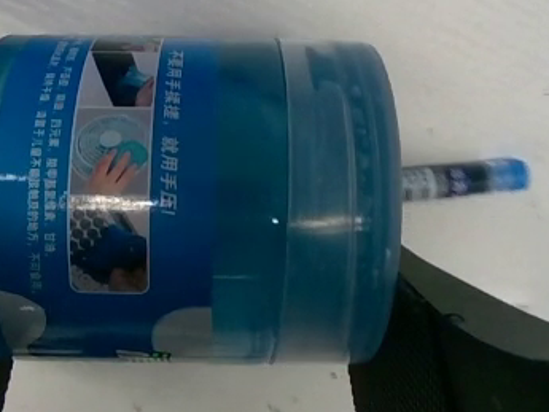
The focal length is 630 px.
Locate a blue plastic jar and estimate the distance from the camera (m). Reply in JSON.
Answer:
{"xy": [179, 210], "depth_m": 0.086}

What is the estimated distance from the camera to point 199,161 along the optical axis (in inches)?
3.43

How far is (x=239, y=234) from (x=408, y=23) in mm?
109

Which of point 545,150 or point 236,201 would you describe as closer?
point 236,201

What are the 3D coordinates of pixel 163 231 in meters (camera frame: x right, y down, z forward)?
(-0.016, 0.003, 0.086)

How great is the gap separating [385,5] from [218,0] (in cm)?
4.6

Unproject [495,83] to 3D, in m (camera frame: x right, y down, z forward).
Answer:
(0.063, -0.036, 0.183)

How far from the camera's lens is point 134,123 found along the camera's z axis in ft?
0.288

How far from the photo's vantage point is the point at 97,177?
85mm

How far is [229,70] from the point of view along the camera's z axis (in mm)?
95

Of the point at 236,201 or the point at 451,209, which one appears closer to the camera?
the point at 236,201

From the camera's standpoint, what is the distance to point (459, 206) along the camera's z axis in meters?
0.200

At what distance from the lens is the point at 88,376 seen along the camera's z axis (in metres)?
0.215

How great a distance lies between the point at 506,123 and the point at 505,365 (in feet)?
0.444

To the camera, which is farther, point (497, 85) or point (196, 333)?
point (497, 85)

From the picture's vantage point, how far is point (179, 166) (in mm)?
87

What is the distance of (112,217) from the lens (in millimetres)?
85

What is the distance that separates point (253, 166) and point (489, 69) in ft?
0.387
